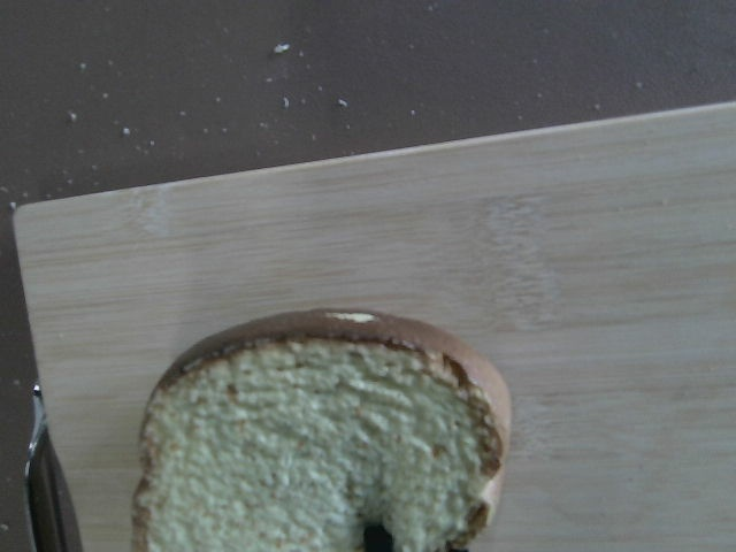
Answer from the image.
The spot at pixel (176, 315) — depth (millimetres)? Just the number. 172
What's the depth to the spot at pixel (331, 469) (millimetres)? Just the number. 130
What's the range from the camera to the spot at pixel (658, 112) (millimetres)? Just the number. 154
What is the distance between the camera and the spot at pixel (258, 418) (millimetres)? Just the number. 131
